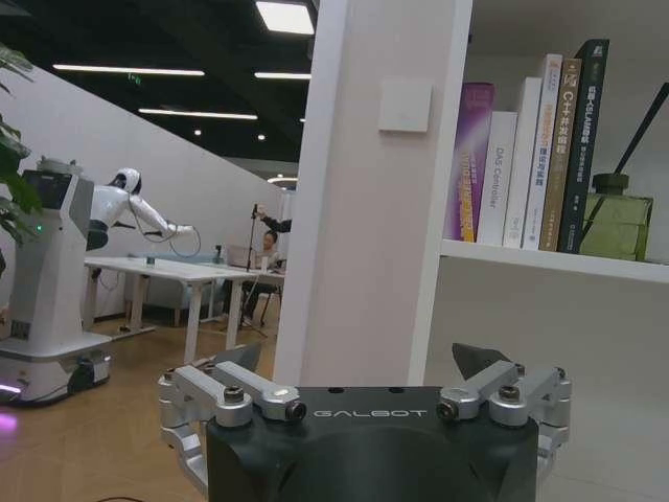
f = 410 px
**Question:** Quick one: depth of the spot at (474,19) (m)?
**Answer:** 0.589

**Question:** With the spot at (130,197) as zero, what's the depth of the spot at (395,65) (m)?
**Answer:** -1.972

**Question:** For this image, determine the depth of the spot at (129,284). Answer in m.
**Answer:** 4.230

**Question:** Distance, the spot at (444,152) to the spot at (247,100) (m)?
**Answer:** 6.666

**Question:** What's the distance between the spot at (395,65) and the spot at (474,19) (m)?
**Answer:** 0.163

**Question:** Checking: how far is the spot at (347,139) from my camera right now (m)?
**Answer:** 0.740

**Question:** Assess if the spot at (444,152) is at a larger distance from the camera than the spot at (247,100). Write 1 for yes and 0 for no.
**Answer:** 0

